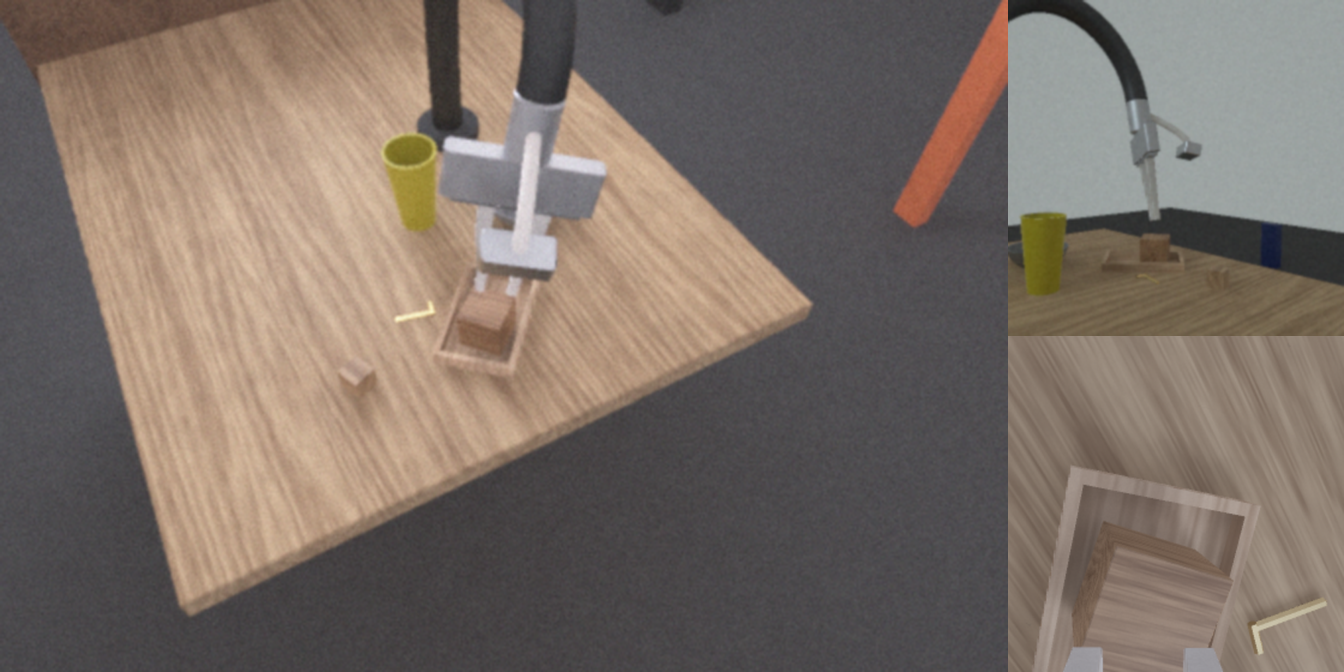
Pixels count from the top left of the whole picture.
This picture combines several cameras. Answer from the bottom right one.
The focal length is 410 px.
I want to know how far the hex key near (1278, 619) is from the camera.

23 cm

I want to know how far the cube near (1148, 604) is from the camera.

16 cm

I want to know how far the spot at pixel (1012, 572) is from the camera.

19 cm

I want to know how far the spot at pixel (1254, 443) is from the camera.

22 cm

